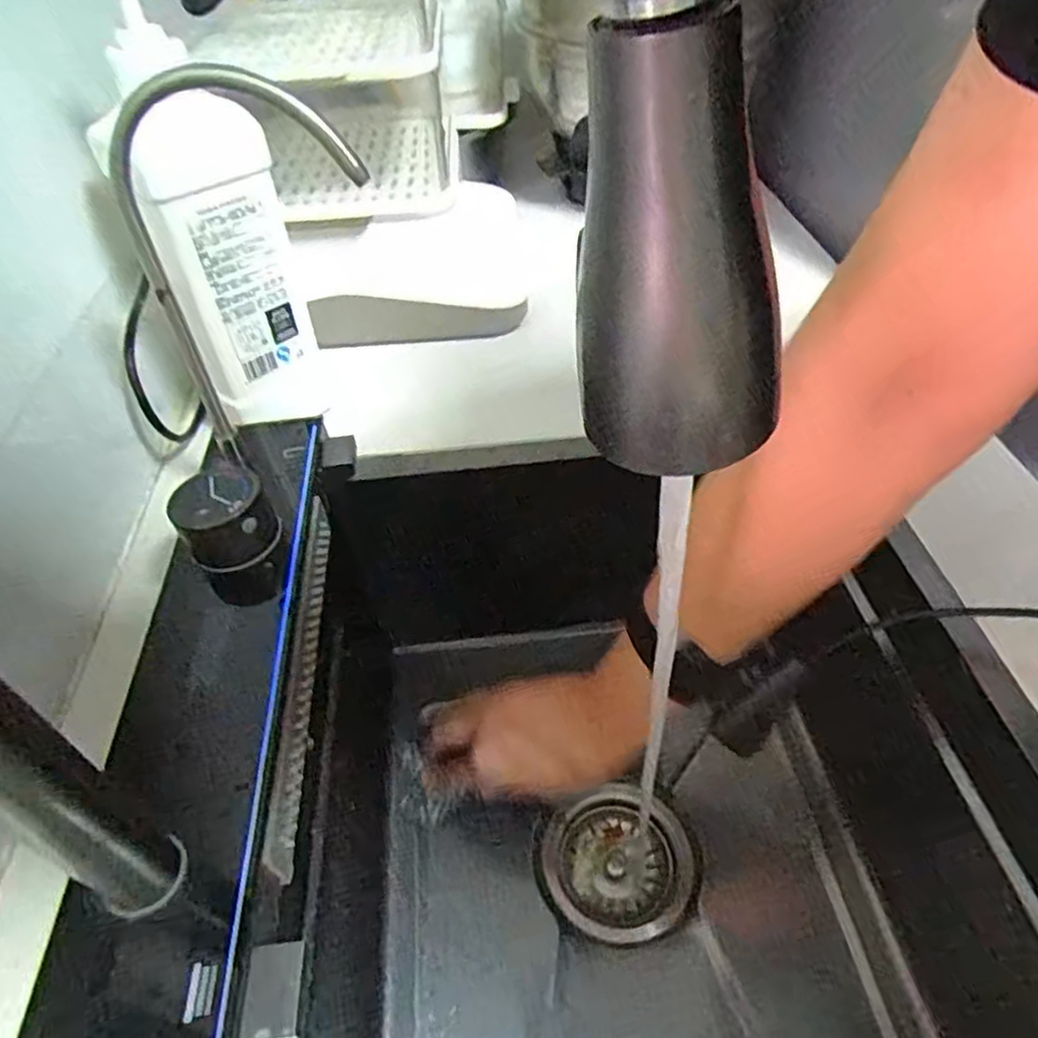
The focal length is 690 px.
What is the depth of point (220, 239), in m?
0.416
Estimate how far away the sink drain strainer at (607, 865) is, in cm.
51.7
